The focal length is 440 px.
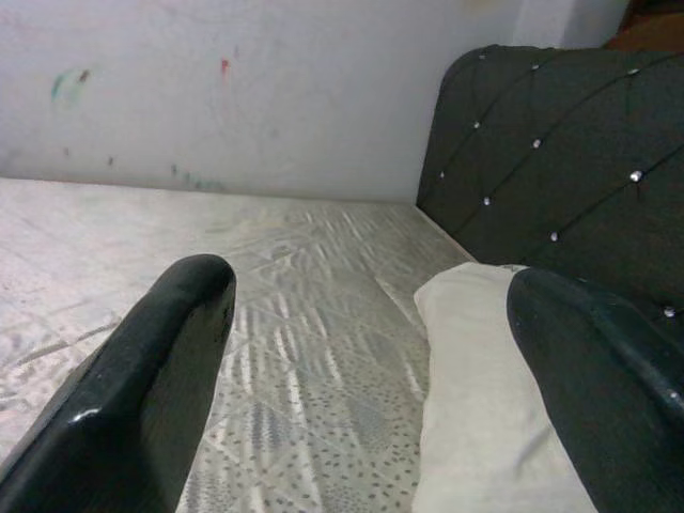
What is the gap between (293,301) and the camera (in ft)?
2.79

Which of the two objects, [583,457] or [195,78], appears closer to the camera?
[583,457]

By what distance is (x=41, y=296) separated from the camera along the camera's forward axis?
739 mm

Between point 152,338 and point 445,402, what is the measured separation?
21.27 inches

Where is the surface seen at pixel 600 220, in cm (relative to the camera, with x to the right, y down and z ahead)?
(46.8, -6.3, 80.4)

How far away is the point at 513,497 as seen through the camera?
0.42m

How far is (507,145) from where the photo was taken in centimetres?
104.9

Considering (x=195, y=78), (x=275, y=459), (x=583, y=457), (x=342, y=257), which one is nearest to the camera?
(x=583, y=457)

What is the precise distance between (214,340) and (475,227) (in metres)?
1.14

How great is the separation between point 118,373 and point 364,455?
548mm

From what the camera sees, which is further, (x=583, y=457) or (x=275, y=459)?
(x=275, y=459)

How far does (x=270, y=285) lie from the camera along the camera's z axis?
89.1 cm

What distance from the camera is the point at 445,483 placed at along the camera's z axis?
0.45 m

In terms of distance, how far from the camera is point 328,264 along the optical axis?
101.7 cm

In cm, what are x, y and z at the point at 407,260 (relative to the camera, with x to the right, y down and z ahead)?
(15.3, 1.5, 110.8)

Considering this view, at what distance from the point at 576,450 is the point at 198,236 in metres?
1.05

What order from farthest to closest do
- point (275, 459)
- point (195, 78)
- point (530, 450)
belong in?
1. point (195, 78)
2. point (275, 459)
3. point (530, 450)

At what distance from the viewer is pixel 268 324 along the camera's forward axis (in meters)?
0.77

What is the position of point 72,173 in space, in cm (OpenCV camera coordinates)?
(-79.8, -23.4, 125.0)

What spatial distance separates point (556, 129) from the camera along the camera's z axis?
906 mm

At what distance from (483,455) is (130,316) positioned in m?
0.47

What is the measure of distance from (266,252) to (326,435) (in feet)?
1.77

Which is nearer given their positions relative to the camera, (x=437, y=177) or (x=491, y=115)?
(x=491, y=115)
